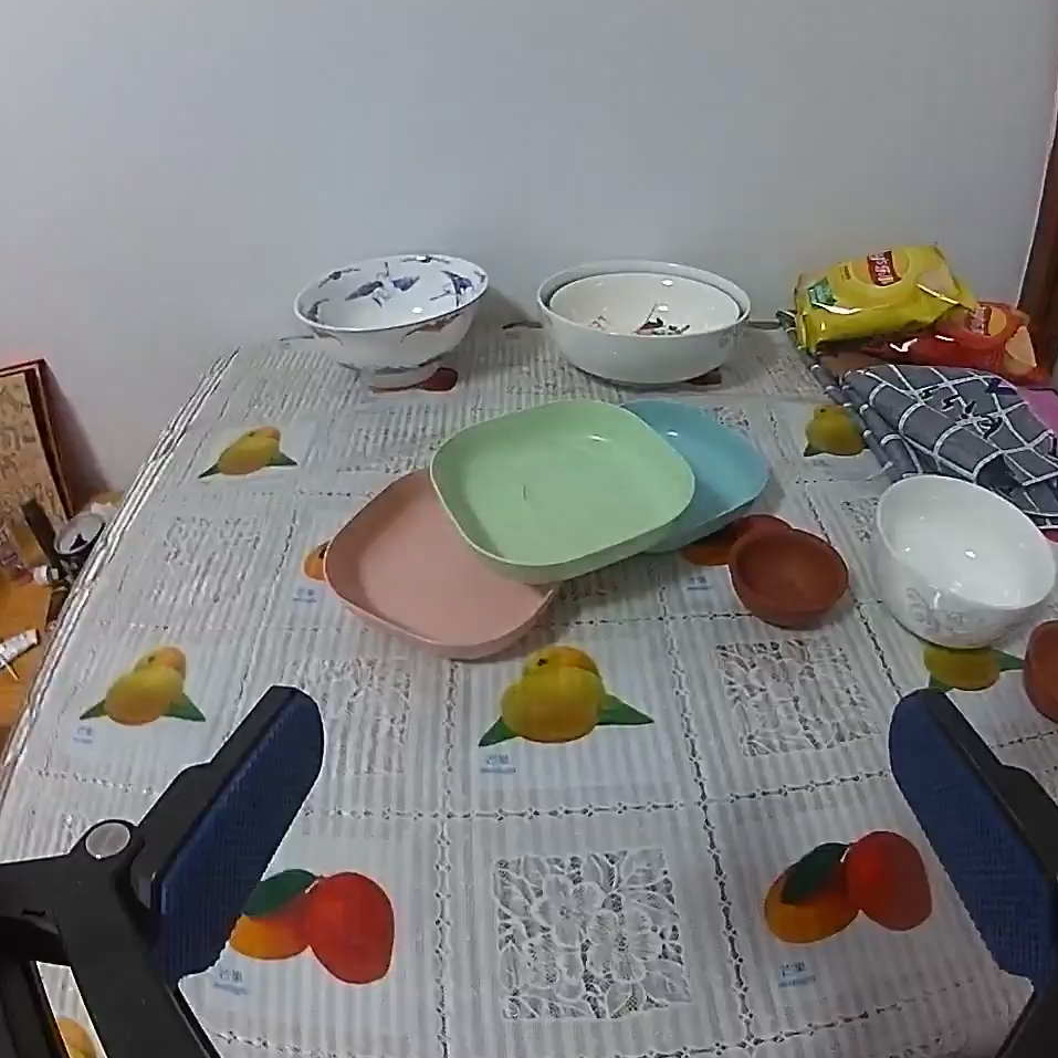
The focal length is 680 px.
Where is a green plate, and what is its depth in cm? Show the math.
Pixel: (554, 492)
Edge pixels: (455, 524), (672, 449)
Size in the image = sqrt((672 - 455)^2 + (524 - 449)^2) = 230 px
Actual size: about 14.0 cm
Distance = focal length * actual size / size in the image = 680 * 14.0 / 230 = 41.4 cm
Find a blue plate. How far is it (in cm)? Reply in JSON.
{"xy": [726, 467], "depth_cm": 48.9}
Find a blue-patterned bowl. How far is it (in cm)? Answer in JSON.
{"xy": [431, 297], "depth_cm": 65.1}
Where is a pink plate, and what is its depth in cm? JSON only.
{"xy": [400, 567], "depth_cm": 41.3}
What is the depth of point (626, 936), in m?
0.248
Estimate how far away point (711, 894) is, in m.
0.265
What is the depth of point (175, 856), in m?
0.061
